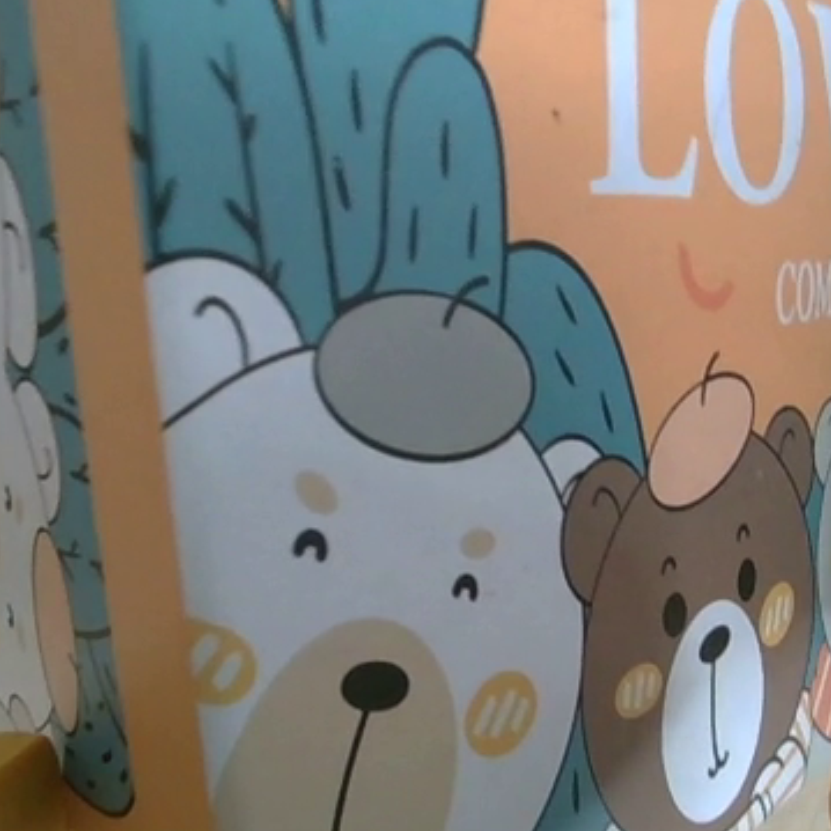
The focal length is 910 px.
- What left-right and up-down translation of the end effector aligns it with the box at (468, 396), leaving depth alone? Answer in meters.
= right by 0.001 and up by 0.042
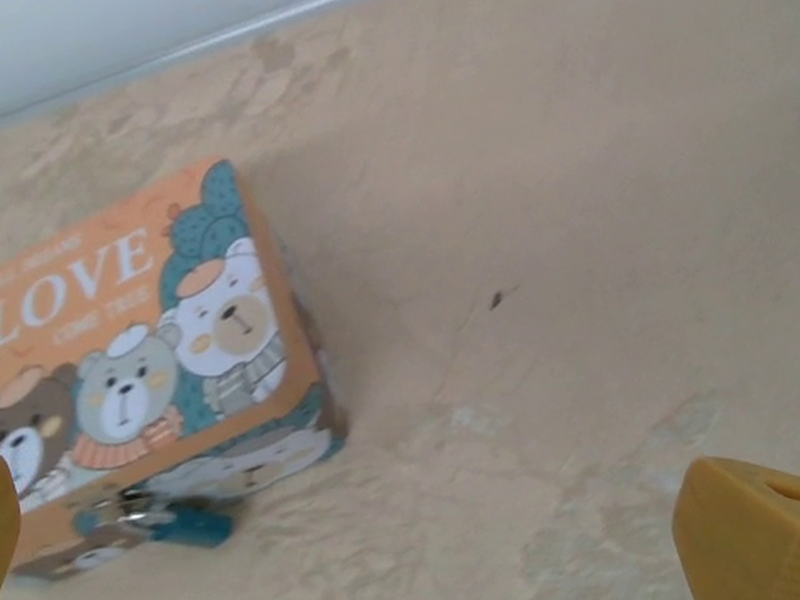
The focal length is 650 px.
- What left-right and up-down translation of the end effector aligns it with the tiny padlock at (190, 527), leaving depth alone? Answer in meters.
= left by 0.063 and down by 0.137
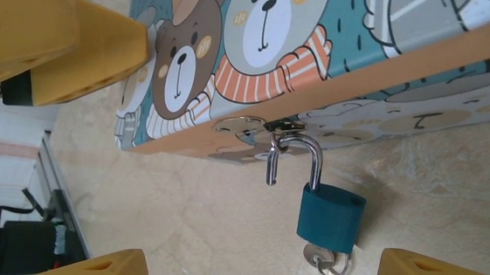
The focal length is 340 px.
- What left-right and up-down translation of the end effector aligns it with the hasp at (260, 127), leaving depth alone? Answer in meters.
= left by 0.002 and up by 0.028
